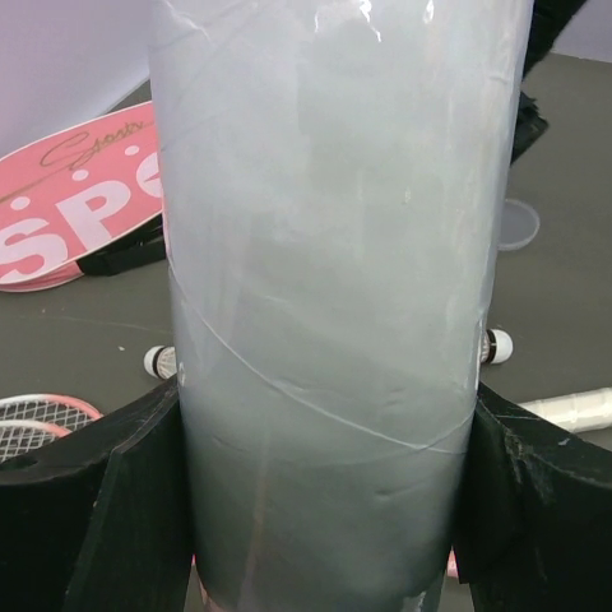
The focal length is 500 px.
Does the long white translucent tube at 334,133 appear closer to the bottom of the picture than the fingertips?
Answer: No.
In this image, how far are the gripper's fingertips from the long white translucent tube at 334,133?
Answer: 0.093 metres.
